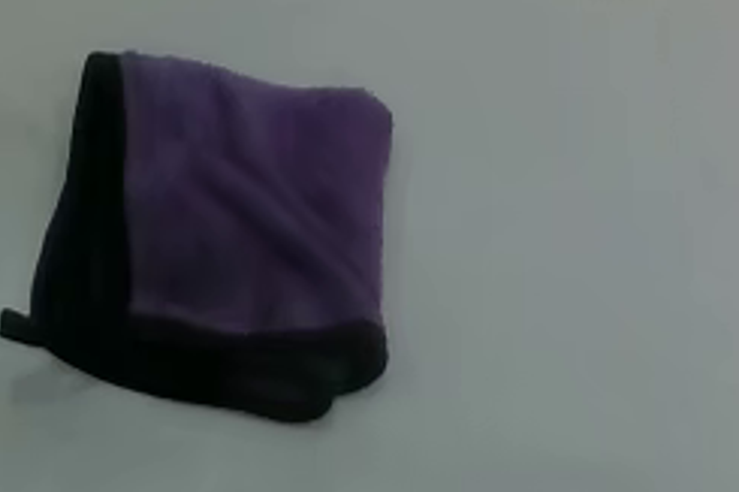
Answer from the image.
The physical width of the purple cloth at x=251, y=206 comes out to 8.4 cm.
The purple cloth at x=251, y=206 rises 2.0 cm from the table.
